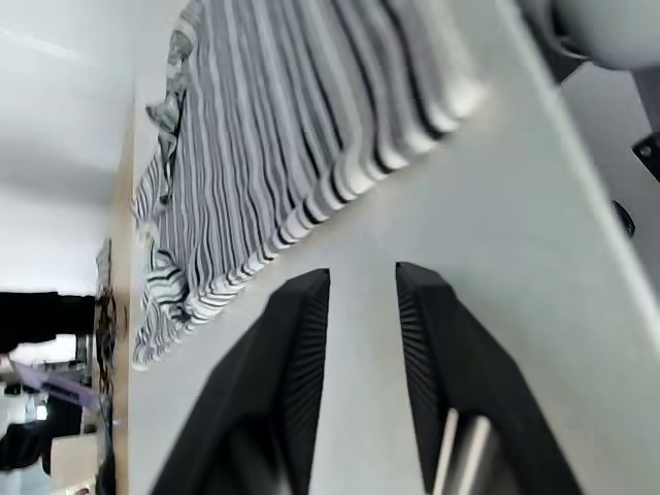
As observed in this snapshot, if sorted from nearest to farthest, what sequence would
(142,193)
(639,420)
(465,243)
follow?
(639,420) → (465,243) → (142,193)

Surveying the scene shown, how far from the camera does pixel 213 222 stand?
0.23 m

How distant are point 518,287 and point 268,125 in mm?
160

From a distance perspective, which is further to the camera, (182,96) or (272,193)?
(182,96)

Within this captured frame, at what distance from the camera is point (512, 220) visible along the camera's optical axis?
9.2 centimetres

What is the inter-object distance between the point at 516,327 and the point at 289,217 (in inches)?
4.31

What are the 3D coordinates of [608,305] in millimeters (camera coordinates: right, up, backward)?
(67, -10, -78)

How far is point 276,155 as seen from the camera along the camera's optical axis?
16.9 cm

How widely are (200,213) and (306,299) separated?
240 mm

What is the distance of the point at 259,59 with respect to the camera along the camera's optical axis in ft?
0.65

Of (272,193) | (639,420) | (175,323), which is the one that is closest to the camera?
(639,420)

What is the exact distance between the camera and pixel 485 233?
0.10 m

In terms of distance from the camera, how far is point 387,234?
0.391ft

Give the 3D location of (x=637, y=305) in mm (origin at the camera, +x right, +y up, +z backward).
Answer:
(71, -10, -74)

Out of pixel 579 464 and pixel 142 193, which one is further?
pixel 142 193

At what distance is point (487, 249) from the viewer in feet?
0.32

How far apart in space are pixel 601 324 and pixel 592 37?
4.02 inches

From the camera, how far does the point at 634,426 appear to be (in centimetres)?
7.3

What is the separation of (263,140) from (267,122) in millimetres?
12

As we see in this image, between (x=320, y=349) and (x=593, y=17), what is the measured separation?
0.14 metres

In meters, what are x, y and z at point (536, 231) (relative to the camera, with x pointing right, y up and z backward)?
(0.055, 0.009, -0.087)

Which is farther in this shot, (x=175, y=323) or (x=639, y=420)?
(x=175, y=323)

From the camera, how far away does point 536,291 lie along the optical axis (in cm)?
8.8
